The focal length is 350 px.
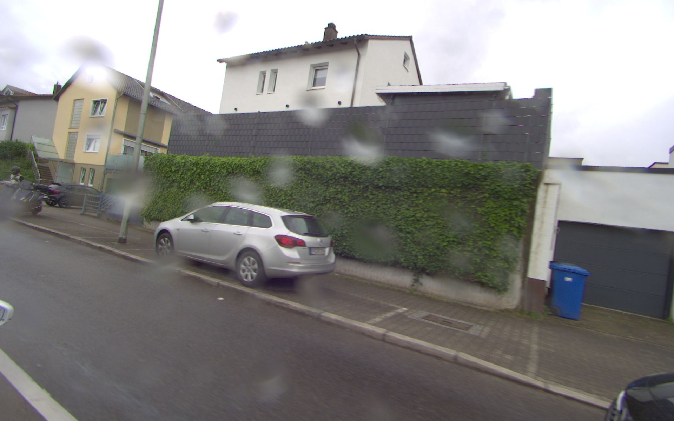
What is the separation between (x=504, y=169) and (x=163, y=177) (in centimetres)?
1197

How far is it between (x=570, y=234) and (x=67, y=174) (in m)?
34.7

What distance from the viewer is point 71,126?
98.5 ft

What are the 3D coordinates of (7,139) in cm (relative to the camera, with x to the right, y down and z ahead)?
(-3558, -828, 3722)

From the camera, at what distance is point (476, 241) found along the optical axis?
7.50m

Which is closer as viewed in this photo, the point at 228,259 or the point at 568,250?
the point at 228,259

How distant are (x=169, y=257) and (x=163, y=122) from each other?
26.7 meters

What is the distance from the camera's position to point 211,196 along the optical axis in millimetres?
11989

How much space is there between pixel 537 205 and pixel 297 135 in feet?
23.1

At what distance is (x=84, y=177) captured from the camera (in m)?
28.6

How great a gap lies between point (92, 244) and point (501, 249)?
999 centimetres

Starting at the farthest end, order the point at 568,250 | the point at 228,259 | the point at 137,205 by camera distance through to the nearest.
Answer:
the point at 137,205, the point at 568,250, the point at 228,259

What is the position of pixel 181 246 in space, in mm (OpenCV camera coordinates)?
(-3376, 558, 7438)

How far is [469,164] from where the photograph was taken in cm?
781

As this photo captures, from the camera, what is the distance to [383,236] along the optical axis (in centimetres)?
855

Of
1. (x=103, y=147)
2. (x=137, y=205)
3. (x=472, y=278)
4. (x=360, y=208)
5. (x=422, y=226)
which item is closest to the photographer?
(x=472, y=278)

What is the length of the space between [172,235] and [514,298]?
7493mm

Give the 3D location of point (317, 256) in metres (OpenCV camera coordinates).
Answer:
(-0.40, 0.66, 6.55)

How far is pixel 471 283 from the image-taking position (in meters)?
7.79

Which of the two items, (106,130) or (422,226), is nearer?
(422,226)

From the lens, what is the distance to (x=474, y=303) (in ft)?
25.2

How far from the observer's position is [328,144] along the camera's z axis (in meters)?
10.4

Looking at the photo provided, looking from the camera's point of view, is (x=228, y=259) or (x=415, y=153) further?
(x=415, y=153)
